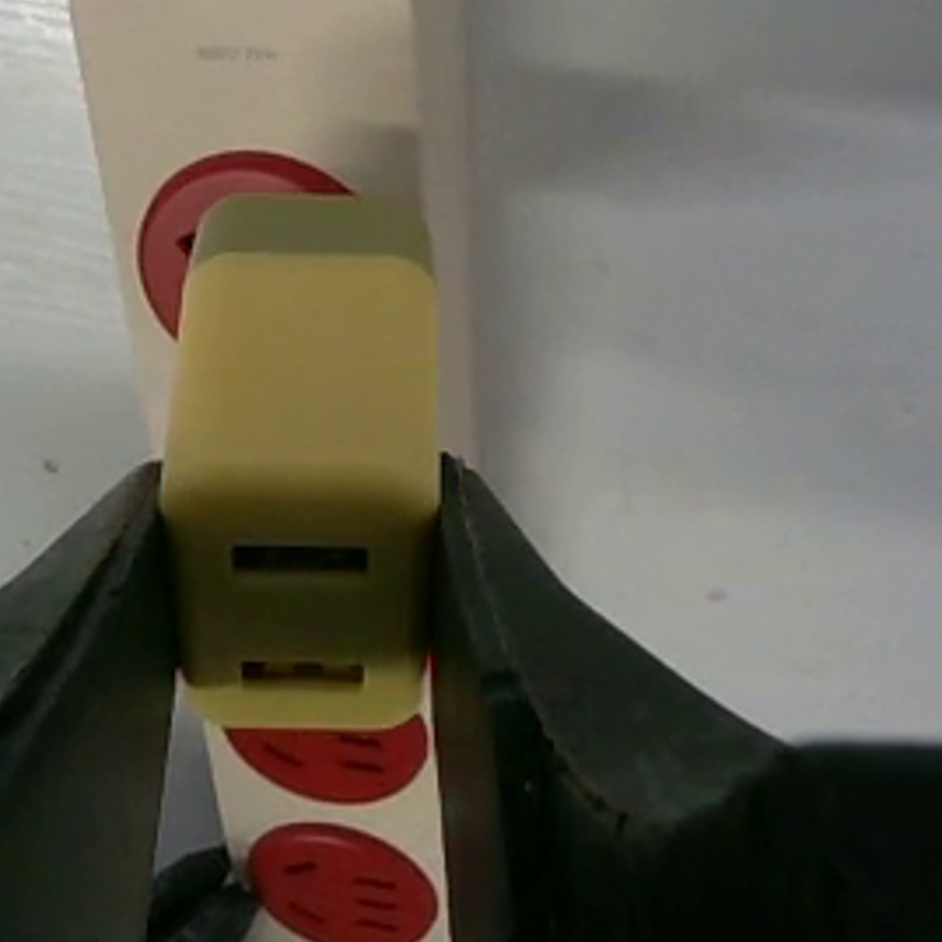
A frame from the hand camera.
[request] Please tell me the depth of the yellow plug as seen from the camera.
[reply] It's roughly 5.1 inches from the lens.
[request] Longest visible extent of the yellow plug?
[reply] Around 2.2 inches long.
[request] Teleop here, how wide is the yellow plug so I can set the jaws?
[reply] About 1.0 inches.
